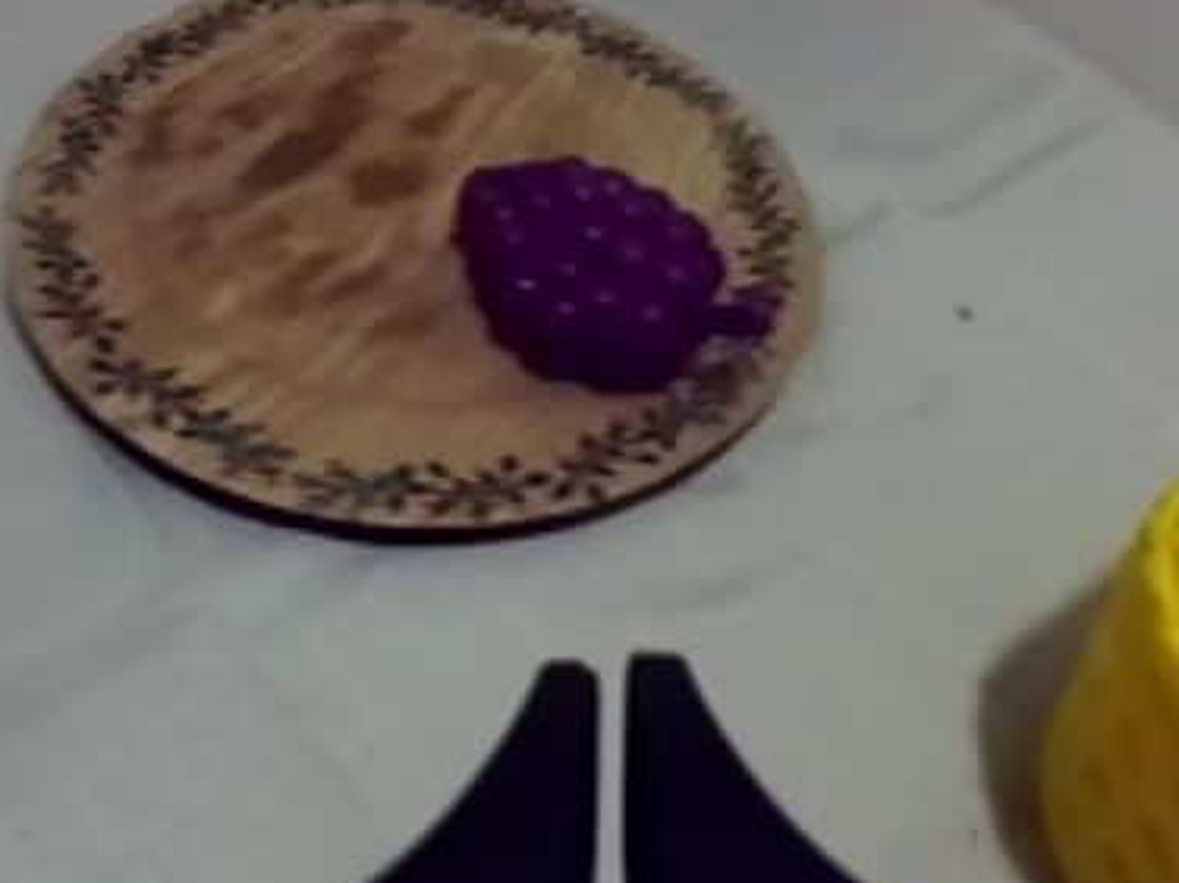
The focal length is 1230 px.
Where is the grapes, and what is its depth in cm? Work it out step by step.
Location: (592, 271)
Edge pixels: (511, 353), (674, 204)
Apparent span = sqrt((674 - 511)^2 + (353 - 204)^2) = 221 px
True span: about 7.1 cm
Depth = focal length * true span / apparent span = 1230 * 7.1 / 221 = 39.5 cm
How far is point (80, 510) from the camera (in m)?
0.328
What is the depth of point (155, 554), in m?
0.327
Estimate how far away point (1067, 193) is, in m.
0.543
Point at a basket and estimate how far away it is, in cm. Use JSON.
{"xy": [1145, 771], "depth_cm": 27.3}
